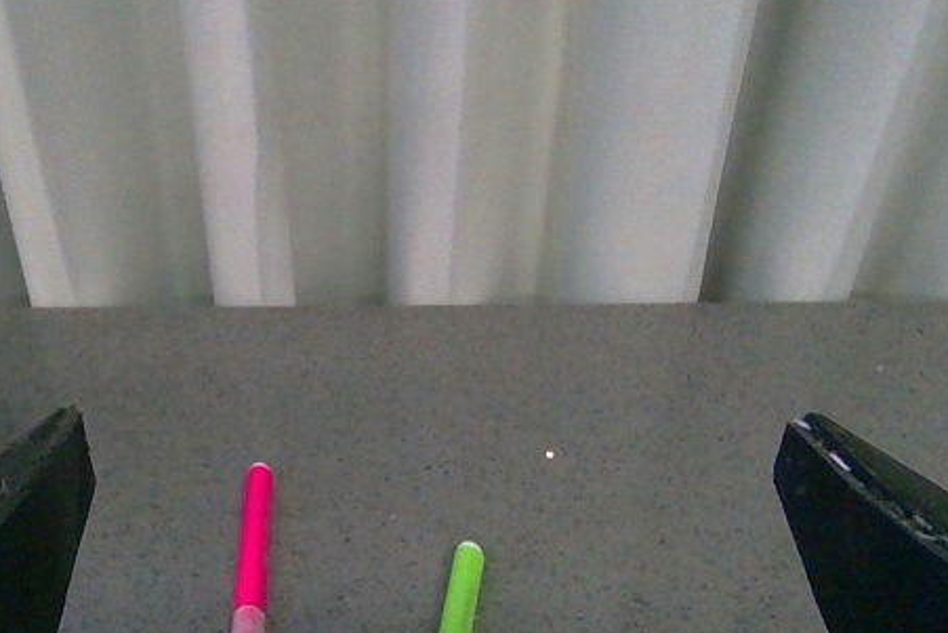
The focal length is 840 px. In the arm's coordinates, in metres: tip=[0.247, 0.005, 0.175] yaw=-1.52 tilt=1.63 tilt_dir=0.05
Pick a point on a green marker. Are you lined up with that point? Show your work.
Green marker: at (465, 577)
Spot straight below the gripper: below the picture
Error right in the picture ≈ 0.039 m
Error up in the picture ≈ 0.215 m
Picture right, in the arm's axes = (cos(yaw), sin(yaw)) = (cos(-1.52), sin(-1.52)) = (0.051, -0.999)
Picture up, in the arm's axes = (-sin(yaw), cos(yaw)) = (0.999, 0.051)
Move = error right × picture right + error up × picture up = 0.039 × (0.051, -0.999) + 0.215 × (0.999, 0.051) = (0.217, -0.028) m
Target = tip + move = (0.247, 0.005) + (0.217, -0.028) = (0.464, -0.023) m
Distance to move = √(0.217² + (-0.028)²) = 0.219 m
Lined up (within 0.02 m)? 0.219 ≥ 0.02, so no
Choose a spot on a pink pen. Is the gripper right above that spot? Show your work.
Pink pen: at (259, 491)
Spot straight below the gripper: below the picture
Error right in the picture ≈ -0.067 m
Error up in the picture ≈ 0.272 m
Picture right, in the arm's axes = (cos(yaw), sin(yaw)) = (cos(-1.52), sin(-1.52)) = (0.051, -0.999)
Picture up, in the arm's axes = (-sin(yaw), cos(yaw)) = (0.999, 0.051)
Move = error right × picture right + error up × picture up = -0.067 × (0.051, -0.999) + 0.272 × (0.999, 0.051) = (0.268, 0.081) m
Target = tip + move = (0.247, 0.005) + (0.268, 0.081) = (0.515, 0.086) m
Distance to move = √(0.268² + 0.081²) = 0.280 m
Lined up (within 0.02 m)? 0.280 ≥ 0.02, so no
